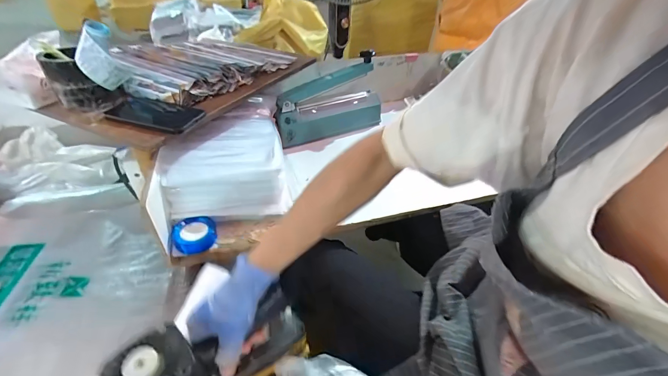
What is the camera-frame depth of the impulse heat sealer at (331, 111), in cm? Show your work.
Edge pixels: (275, 122), (378, 95)
Real size parallel to the image plane ≈ 26.7 cm
Size in pixels = √((378 - 275)² + (122 - 95)²) = 106 px
Focal length ≈ 310 px
Distance from the camera = focal length × real size / size in pixels = 310 × 26.7 / 106 = 78.1 cm
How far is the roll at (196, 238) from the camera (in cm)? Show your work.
Edge pixels: (170, 235), (217, 235)
Real size parallel to the image plane ≈ 7.9 cm
Size in pixels = 217 - 170 = 47 px
Distance from the camera = focal length × real size / size in pixels = 310 × 7.9 / 47 = 52.1 cm
